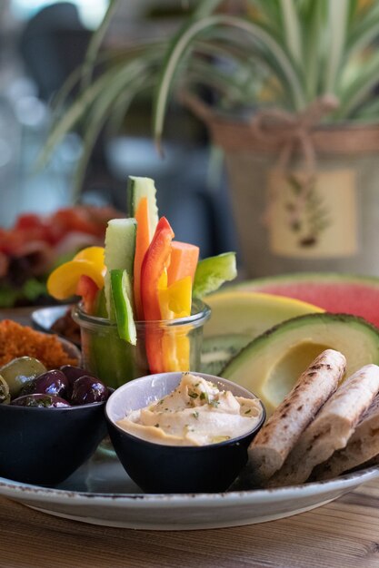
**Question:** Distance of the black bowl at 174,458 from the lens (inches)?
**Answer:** around 26.7 inches

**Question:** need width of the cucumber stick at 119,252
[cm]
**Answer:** around 1.8 centimetres

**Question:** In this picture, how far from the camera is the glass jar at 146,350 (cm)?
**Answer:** around 76.6 centimetres

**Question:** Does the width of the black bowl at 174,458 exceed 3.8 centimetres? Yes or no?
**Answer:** yes

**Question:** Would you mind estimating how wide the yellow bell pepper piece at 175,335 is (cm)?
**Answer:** around 1.7 centimetres

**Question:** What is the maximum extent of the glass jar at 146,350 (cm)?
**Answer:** around 7.3 centimetres

